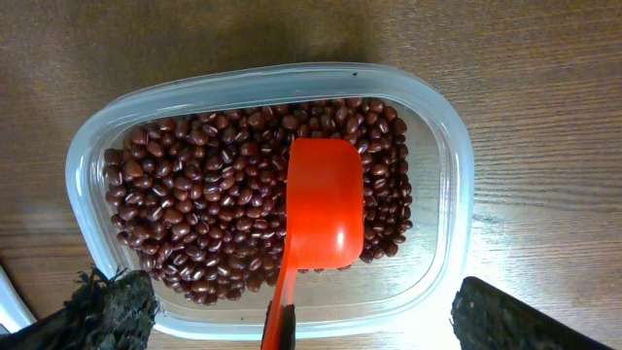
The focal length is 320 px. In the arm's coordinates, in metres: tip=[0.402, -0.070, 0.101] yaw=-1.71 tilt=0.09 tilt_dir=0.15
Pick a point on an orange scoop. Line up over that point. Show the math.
Orange scoop: pixel (325, 171)
Going straight down, the gripper lands at: (310, 237)
Offset right in the image ≈ 0.005 m
Offset up in the image ≈ 0.024 m
Image right, in the arm's axes = (cos(yaw), sin(yaw)) = (cos(-1.71), sin(-1.71)) = (-0.139, -0.990)
Image up, in the arm's axes = (-sin(yaw), cos(yaw)) = (0.990, -0.139)
Move = offset right · image right + offset up · image up = 0.005 · (-0.139, -0.990) + 0.024 · (0.990, -0.139) = (0.023, -0.008) m
Target = tip + move = (0.402, -0.070) + (0.023, -0.008) = (0.425, -0.078) m
Distance to move = √(0.023² + (-0.008)²) = 0.024 m
Lined up before the move (within 0.02 m)? 0.024 ≥ 0.02, so no
